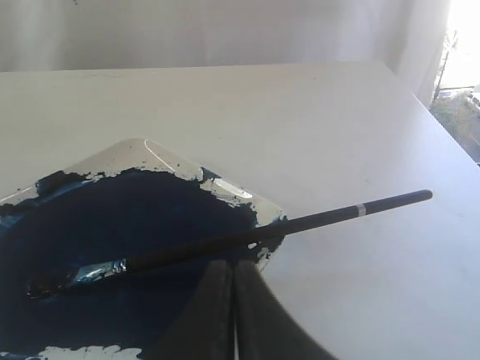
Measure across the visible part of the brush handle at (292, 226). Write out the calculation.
Real size ≈ 24.0 cm
Endpoints: (126, 266), (432, 193)
Apparent size = √((432 − 126)² + (266 − 193)²) = 315 px
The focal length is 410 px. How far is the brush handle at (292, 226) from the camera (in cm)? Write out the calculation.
Depth = focal length × real size ÷ apparent size = 410 × 24.0 ÷ 315 = 31.2 cm
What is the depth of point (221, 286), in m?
0.10
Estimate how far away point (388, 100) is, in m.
0.58
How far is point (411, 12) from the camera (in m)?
0.74
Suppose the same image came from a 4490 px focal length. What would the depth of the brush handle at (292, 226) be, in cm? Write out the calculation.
Depth = focal length × real size ÷ apparent size = 4490 × 24.0 ÷ 315 = 342.1 cm
